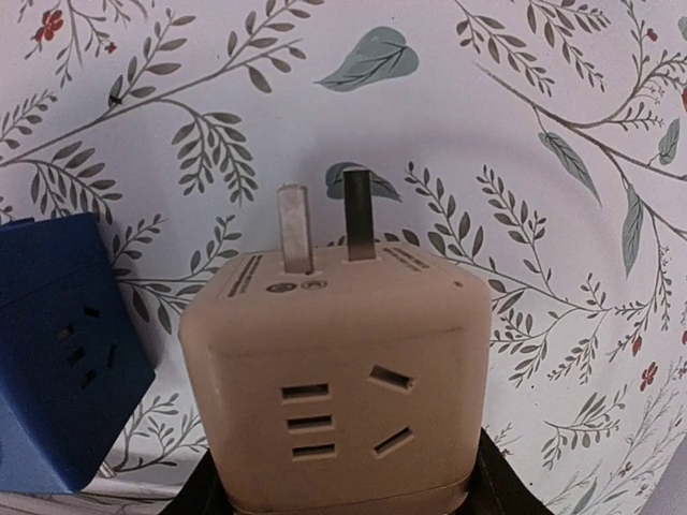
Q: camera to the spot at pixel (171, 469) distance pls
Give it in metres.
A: It's roughly 0.118 m from the lens.
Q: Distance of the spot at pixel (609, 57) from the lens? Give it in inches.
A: 4.4 in, roughly.
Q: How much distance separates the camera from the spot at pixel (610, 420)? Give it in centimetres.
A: 14.8 cm.
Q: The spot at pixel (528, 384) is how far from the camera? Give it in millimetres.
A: 132 mm or so.
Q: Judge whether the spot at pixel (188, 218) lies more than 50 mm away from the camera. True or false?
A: true
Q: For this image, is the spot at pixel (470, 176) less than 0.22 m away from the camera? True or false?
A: true
